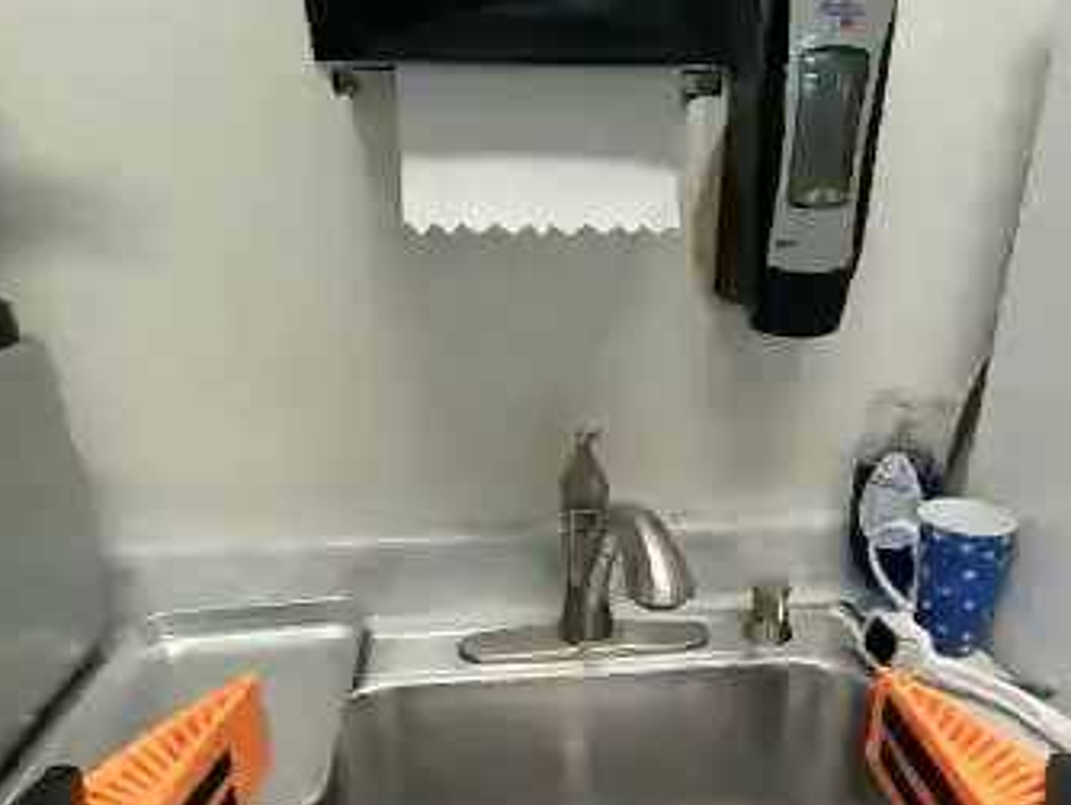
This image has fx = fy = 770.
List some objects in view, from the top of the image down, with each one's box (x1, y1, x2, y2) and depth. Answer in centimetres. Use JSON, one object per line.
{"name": "dish soap bottle", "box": [847, 394, 943, 600], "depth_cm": 79.0}
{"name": "metal faucet", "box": [462, 427, 709, 664], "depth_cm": 73.8}
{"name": "blue polka dot cup", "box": [872, 497, 1020, 657], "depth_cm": 71.5}

